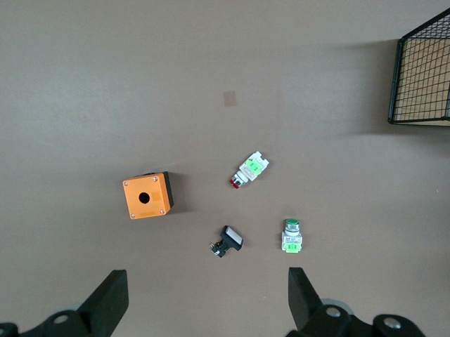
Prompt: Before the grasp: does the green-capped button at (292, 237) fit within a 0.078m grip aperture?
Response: yep

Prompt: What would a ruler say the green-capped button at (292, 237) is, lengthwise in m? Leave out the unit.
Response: 0.069

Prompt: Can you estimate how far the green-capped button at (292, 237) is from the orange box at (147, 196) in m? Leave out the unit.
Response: 0.299

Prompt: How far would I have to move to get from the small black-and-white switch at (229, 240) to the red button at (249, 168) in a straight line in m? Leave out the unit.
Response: 0.151

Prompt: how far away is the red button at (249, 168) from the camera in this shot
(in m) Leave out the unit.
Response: 0.533

